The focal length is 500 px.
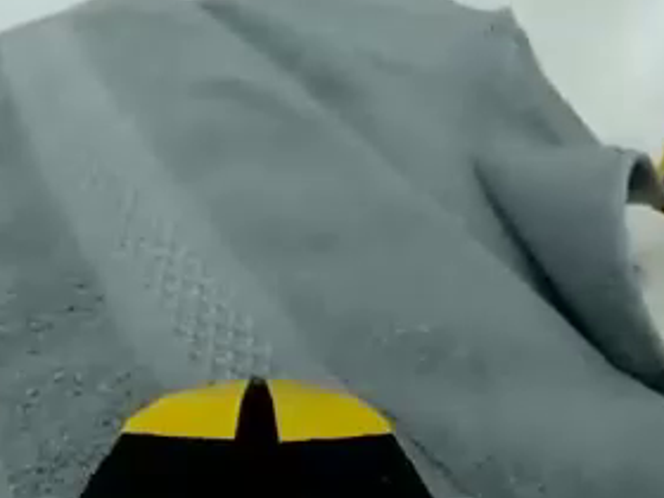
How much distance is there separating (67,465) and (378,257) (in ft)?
0.35

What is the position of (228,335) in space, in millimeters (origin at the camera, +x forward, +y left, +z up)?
(131, 27, -23)

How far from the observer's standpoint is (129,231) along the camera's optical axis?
0.14m

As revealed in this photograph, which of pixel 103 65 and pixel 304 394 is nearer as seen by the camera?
pixel 304 394

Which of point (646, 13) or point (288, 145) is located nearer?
point (288, 145)

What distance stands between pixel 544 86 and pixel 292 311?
214mm

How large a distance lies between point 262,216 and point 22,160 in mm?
88

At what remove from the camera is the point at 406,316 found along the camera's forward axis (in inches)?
5.72

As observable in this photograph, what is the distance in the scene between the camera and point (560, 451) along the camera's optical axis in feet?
0.41

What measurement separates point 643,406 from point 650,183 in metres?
0.08

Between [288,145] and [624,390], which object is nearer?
[624,390]

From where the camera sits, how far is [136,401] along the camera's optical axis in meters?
0.12

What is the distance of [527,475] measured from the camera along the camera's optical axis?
11.9 cm

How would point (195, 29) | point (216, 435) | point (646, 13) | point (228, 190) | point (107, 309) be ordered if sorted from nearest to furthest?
point (216, 435) < point (107, 309) < point (228, 190) < point (195, 29) < point (646, 13)

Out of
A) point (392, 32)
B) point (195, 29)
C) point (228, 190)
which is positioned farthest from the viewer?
point (392, 32)

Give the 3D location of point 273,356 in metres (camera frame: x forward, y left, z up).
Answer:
(0.130, 0.015, -0.029)

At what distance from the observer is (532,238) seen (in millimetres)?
171

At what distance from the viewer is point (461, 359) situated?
0.457 ft

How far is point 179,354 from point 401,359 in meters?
0.06

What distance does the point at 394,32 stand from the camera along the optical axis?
27.5 cm

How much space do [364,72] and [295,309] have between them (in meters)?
0.14

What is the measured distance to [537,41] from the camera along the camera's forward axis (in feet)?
1.05

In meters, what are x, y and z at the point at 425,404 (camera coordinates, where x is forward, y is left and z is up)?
(0.129, -0.026, -0.042)
